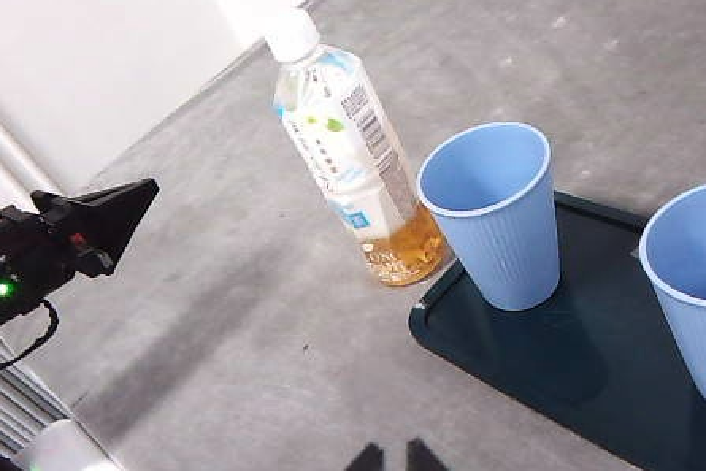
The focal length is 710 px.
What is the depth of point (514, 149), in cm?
45.4
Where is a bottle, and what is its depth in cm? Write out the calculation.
Pixel: (327, 107)
Opposite edges: (283, 16), (415, 281)
Size in pixels = √((415 - 283)² + (281 - 16)²) = 296 px
Real size ≈ 20.8 cm
Distance from the camera = focal length · real size / size in pixels = 710 · 20.8 / 296 = 49.9 cm
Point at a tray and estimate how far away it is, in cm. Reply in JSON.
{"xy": [589, 359], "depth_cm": 44.2}
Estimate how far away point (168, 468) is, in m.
0.515
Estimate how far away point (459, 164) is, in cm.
46.6
